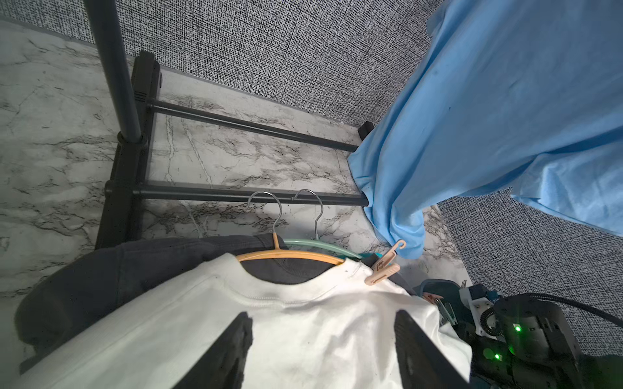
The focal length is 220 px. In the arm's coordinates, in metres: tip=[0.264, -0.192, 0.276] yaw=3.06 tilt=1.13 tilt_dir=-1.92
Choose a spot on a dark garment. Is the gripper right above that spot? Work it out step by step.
Dark garment: at (101, 276)
Spot straight below the gripper: (218, 342)
Offset right in the picture ≈ -0.114 m
Offset up in the picture ≈ 0.036 m
Picture right, in the arm's axes = (cos(yaw), sin(yaw)) = (cos(3.06), sin(3.06)) = (-0.997, 0.082)
Picture up, in the arm's axes = (-sin(yaw), cos(yaw)) = (-0.082, -0.997)
Move = offset right * picture right + offset up * picture up = -0.114 * (-0.997, 0.082) + 0.036 * (-0.082, -0.997) = (0.111, -0.045) m
Goal = tip + move = (0.264, -0.192) + (0.111, -0.045) = (0.375, -0.237) m
Length of the move = sqrt(0.111^2 + (-0.045)^2) = 0.120 m
Lined up (within 0.02 m)? 0.120 >= 0.02, so no
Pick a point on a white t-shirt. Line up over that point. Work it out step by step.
White t-shirt: at (303, 337)
Spot straight below the gripper: (218, 342)
Offset right in the picture ≈ 0.062 m
Offset up in the picture ≈ 0.002 m
Picture right, in the arm's axes = (cos(yaw), sin(yaw)) = (cos(3.06), sin(3.06)) = (-0.997, 0.082)
Picture up, in the arm's axes = (-sin(yaw), cos(yaw)) = (-0.082, -0.997)
Move = offset right * picture right + offset up * picture up = 0.062 * (-0.997, 0.082) + 0.002 * (-0.082, -0.997) = (-0.062, 0.003) m
Goal = tip + move = (0.264, -0.192) + (-0.062, 0.003) = (0.202, -0.189) m
Length of the move = sqrt((-0.062)^2 + 0.003^2) = 0.062 m
Lined up before the move (within 0.02 m)? 0.062 >= 0.02, so no
